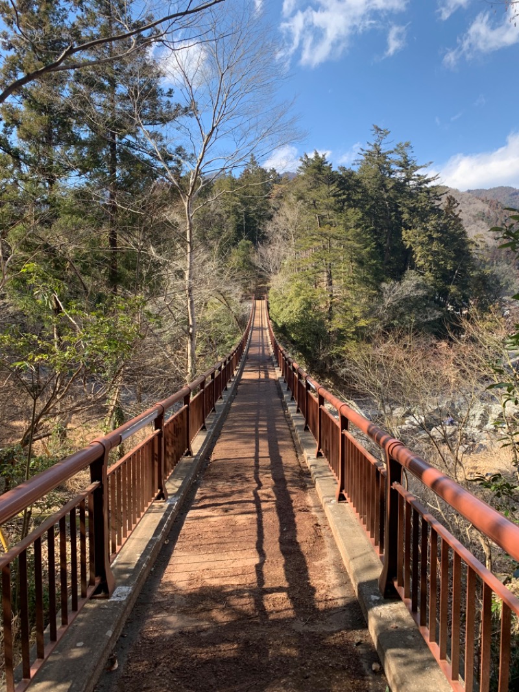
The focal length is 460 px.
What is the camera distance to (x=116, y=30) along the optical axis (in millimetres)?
12180

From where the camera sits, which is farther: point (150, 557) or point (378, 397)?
point (378, 397)

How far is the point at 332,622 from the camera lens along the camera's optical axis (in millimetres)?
2814

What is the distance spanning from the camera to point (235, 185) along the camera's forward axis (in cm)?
5062

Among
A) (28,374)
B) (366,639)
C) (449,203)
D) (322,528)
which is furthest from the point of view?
(449,203)

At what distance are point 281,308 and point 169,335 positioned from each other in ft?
62.9

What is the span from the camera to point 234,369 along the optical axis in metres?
18.7

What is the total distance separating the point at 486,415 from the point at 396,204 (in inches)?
1652

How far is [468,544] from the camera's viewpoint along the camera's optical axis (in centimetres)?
850

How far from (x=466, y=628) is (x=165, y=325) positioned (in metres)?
14.3

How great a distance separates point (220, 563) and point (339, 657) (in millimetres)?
1367

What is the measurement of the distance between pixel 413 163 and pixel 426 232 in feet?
44.9

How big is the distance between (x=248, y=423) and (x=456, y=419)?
670cm

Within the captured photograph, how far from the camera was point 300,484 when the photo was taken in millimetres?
5590

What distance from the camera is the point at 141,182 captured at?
15.7 metres

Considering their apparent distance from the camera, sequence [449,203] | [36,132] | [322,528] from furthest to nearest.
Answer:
[449,203] → [36,132] → [322,528]

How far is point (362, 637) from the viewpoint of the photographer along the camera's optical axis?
263 centimetres

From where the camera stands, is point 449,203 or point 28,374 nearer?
point 28,374

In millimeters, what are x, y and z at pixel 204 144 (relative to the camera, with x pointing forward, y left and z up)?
(13688, 1643, 5968)

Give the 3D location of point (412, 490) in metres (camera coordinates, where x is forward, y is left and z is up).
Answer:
(12.52, -4.16, -3.91)

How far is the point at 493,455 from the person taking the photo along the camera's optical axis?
50.4 ft

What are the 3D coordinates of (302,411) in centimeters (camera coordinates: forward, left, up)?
(833, -78, -118)

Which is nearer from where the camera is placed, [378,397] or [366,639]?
[366,639]
